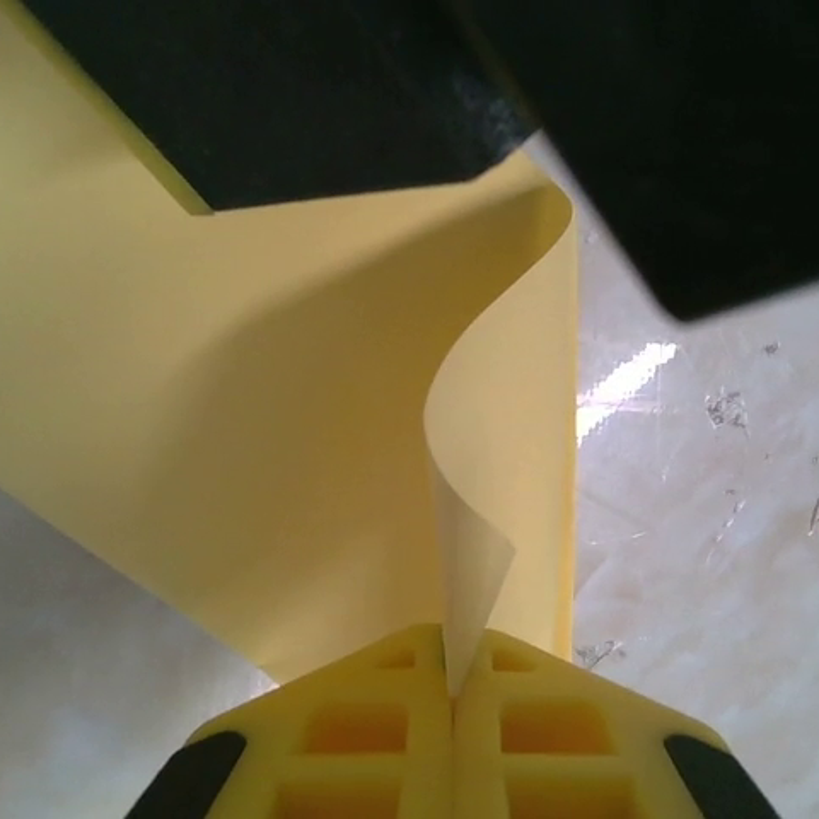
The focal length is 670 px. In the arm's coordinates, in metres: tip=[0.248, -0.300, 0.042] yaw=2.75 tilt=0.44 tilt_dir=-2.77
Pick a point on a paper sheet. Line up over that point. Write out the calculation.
Paper sheet: at (195, 391)
Spot straight below the gripper: (402, 579)
Gap right in the picture ≈ -0.034 m
Gap up in the picture ≈ 0.036 m
Picture right, in the arm's axes = (cos(yaw), sin(yaw)) = (cos(2.75), sin(2.75)) = (-0.924, 0.382)
Picture up, in the arm's axes = (-sin(yaw), cos(yaw)) = (-0.382, -0.924)
Move = gap right × picture right + gap up × picture up = -0.034 × (-0.924, 0.382) + 0.036 × (-0.382, -0.924) = (0.018, -0.046) m
Goal = tip + move = (0.248, -0.300) + (0.018, -0.046) = (0.266, -0.346) m
Length of the move = √(0.018² + (-0.046)²) = 0.049 m
Lined up already (within 0.02 m)? 0.049 ≥ 0.02, so no
